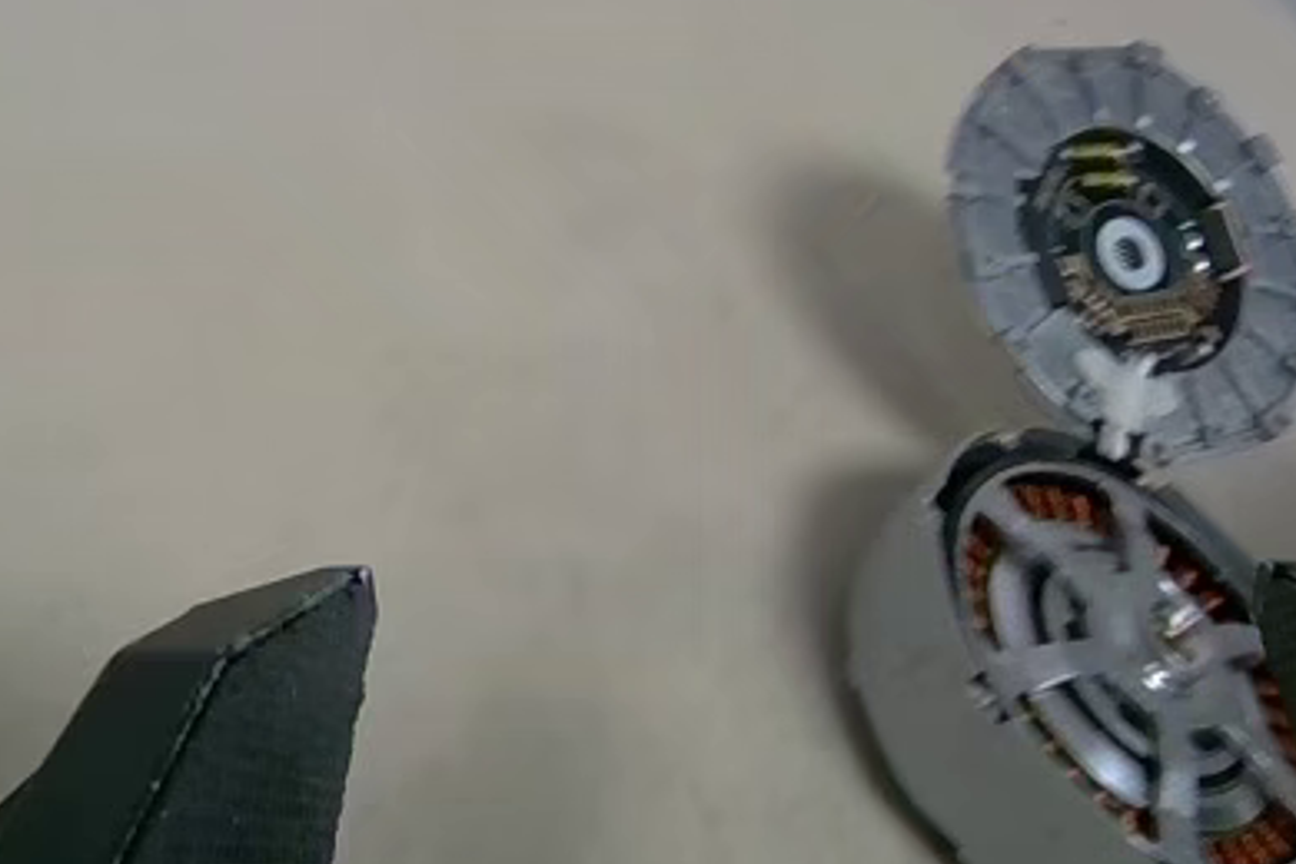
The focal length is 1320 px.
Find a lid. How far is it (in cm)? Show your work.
Pixel: (1128, 234)
Edges: (1066, 52), (1206, 454)
Size in the image = √((1206 − 1066)² + (454 − 52)²) = 426 px
Real size ≈ 8.3 cm
Depth = focal length × real size / size in the image = 1320 × 8.3 / 426 = 25.7 cm
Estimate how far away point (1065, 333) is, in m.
0.233
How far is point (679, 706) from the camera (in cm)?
17.7
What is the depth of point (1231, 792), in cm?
18.1
